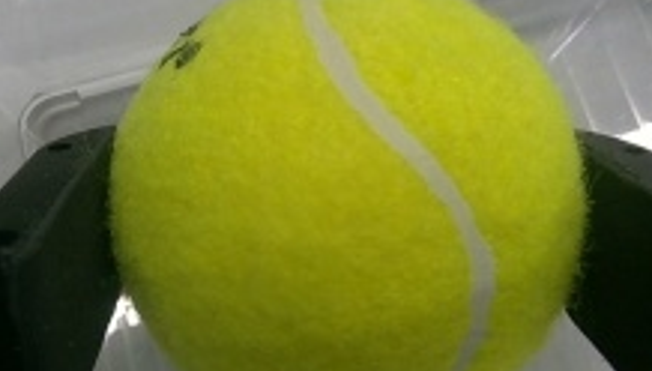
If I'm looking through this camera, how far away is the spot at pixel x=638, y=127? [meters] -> 0.142 m.
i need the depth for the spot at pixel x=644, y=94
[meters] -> 0.144 m.
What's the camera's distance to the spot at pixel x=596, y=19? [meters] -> 0.149 m.
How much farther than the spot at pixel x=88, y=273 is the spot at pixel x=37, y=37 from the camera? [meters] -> 0.062 m.
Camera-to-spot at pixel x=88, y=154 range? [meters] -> 0.090 m.
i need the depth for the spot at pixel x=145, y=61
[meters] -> 0.147 m.
